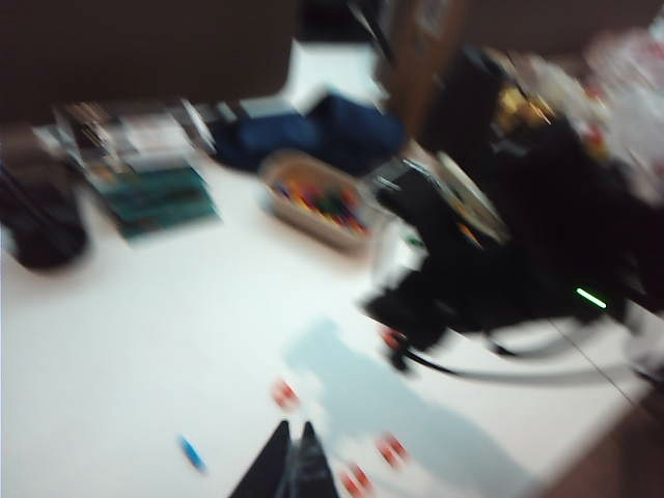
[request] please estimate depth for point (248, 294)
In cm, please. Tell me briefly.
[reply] 59.6 centimeters or so.
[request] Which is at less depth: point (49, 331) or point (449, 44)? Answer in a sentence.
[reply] I'd say point (49, 331).
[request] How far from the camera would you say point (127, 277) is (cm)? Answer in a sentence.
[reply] Its depth is about 57.3 centimeters.
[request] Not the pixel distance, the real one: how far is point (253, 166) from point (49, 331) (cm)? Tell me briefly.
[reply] Around 37.1 centimeters.
